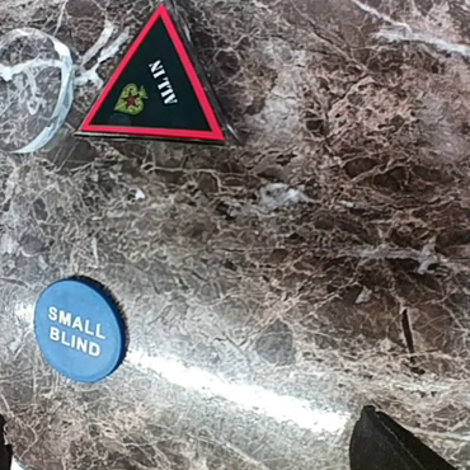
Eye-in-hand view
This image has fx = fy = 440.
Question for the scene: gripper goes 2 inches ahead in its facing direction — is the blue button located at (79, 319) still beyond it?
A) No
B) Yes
B)
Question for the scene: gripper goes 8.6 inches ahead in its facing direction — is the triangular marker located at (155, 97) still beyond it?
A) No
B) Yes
A)
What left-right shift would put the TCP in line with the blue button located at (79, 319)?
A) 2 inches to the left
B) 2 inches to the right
A)
